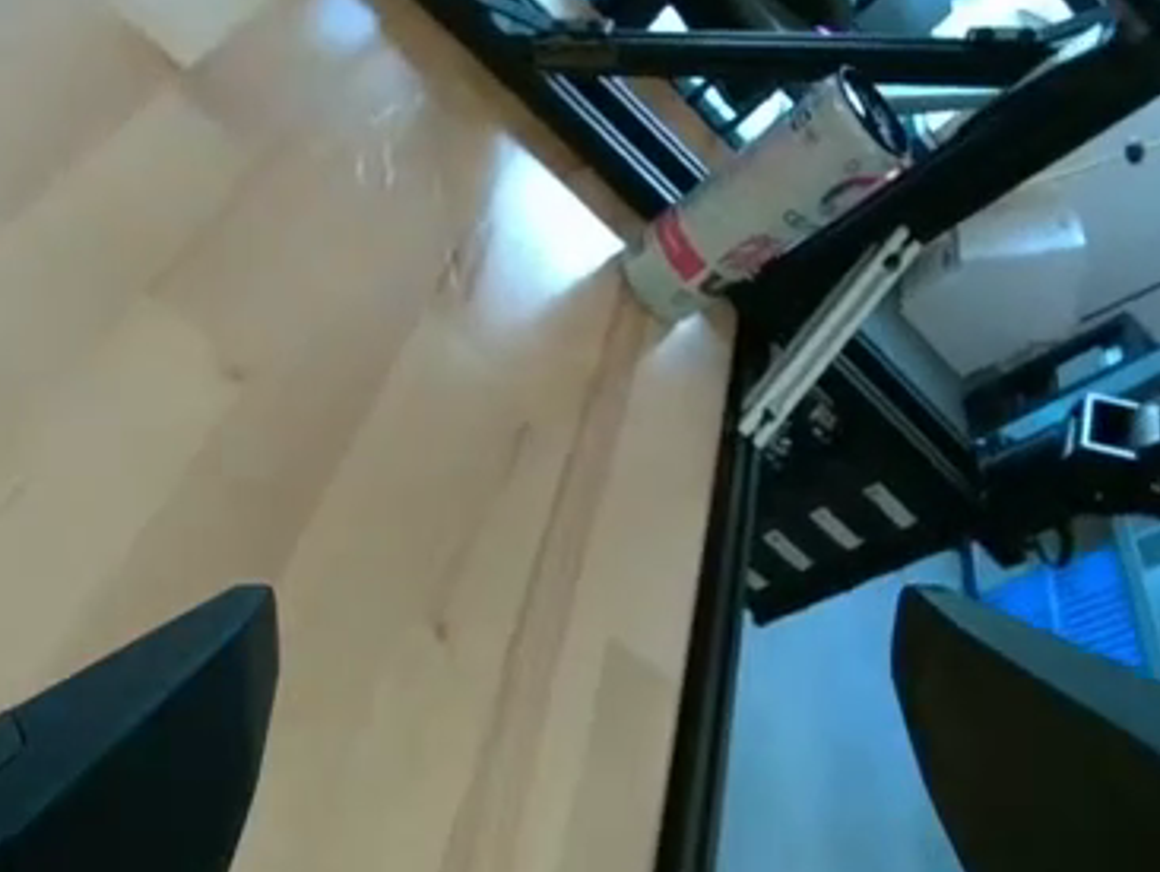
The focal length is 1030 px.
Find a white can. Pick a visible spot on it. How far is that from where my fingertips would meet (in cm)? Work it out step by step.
Where the fingertips would meet: pixel (579, 627), depth ≈ 11.0 cm
White can: pixel (825, 156), depth ≈ 50.2 cm
Ahead = object depth - fingertip depth = 50.2 - 11.0 = 39.2 cm
Right of the fingertips ≈ 15.7 cm
Down from the fingertips ≈ -16.2 cm
Distance = sqrt(ahead^2 + right^2 + down^2) = sqrt(39.2^2 + 15.7^2 + (-16.2)^2) = 45.2 cm
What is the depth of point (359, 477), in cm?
39.5
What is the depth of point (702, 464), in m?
0.555
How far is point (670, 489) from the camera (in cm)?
52.6
